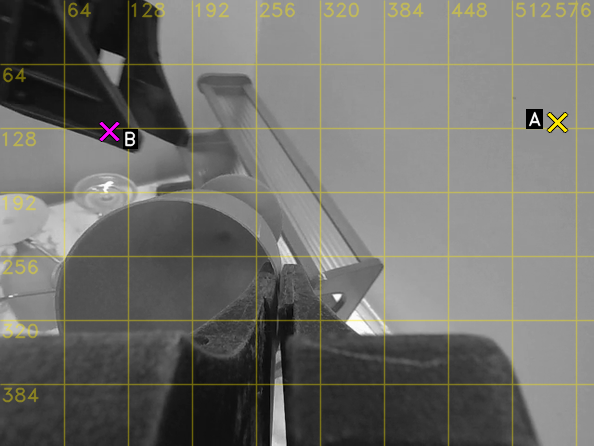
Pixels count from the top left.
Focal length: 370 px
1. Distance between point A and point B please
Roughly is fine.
0.49 m.
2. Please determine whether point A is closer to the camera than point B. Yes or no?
No.
